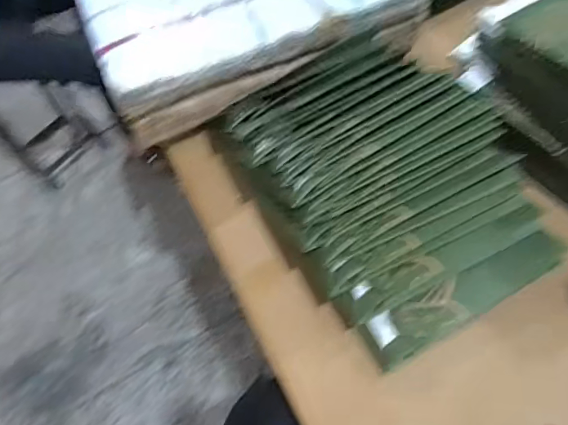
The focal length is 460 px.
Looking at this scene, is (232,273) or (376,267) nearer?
(376,267)

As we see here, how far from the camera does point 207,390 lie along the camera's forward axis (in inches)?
48.64

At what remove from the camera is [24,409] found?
1.264m

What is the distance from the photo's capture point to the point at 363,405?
0.506 metres

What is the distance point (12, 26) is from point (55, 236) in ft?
2.268

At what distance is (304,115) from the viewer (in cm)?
59.4

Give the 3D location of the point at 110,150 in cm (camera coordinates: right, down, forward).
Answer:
(-64.4, -23.1, 172.5)

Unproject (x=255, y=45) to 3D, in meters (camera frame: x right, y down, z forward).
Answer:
(-0.042, -0.247, 0.684)

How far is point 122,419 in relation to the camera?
3.998ft

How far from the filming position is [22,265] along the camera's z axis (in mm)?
1524

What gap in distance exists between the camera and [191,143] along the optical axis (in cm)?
76.0

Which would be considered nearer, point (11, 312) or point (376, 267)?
point (376, 267)

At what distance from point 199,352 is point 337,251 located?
91.6 cm

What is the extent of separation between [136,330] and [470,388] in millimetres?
1081

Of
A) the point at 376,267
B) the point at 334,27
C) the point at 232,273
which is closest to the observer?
the point at 376,267

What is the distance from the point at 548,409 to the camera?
485 millimetres

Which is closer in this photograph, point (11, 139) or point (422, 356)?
point (422, 356)

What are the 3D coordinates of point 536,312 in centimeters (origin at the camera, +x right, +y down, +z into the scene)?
(29.2, 11.5, 53.5)

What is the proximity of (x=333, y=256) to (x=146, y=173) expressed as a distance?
1.272m

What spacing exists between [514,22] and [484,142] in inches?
6.48

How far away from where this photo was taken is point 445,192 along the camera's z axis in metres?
0.539

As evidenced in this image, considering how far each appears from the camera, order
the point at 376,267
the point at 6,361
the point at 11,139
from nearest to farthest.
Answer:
the point at 376,267 < the point at 6,361 < the point at 11,139

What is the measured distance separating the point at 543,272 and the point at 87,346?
123.2cm
